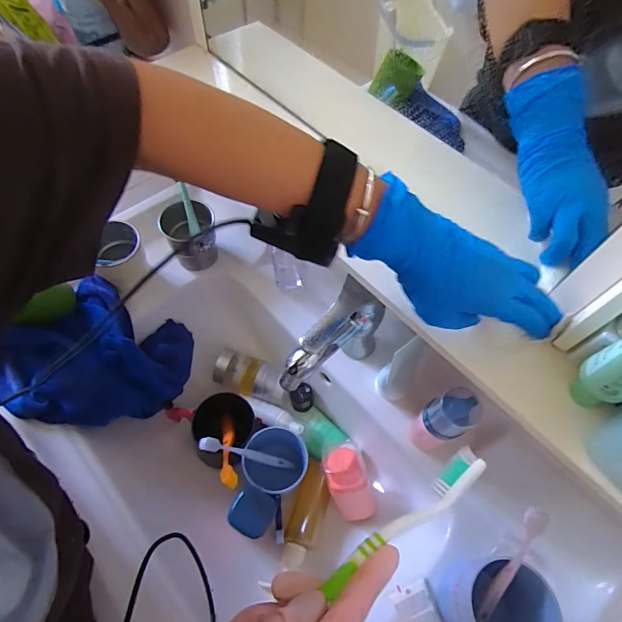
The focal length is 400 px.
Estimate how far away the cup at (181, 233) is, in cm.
60.8
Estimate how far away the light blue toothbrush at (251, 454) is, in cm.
54.4
